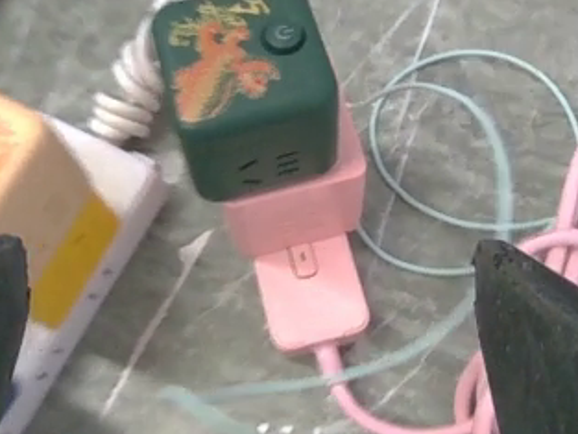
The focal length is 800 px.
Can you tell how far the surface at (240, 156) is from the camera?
27.7 centimeters
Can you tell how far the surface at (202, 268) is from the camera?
39.7 centimeters
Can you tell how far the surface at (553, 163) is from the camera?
39.9 centimeters
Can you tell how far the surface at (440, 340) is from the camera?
37.4 centimeters
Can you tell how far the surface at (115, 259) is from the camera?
37.5 centimeters
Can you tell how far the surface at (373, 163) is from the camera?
40.8 centimeters
